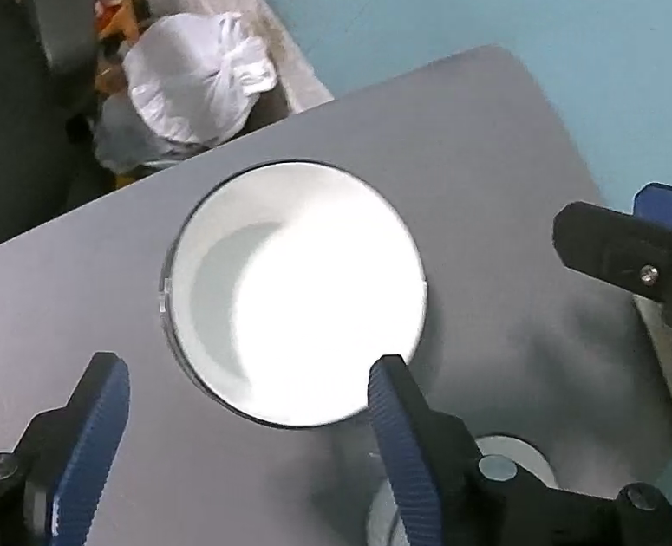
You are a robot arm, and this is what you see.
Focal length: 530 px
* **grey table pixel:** (41, 302)
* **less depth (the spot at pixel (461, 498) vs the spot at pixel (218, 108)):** The spot at pixel (461, 498).
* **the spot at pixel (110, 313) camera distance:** 10.0 inches.
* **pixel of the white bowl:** (292, 302)
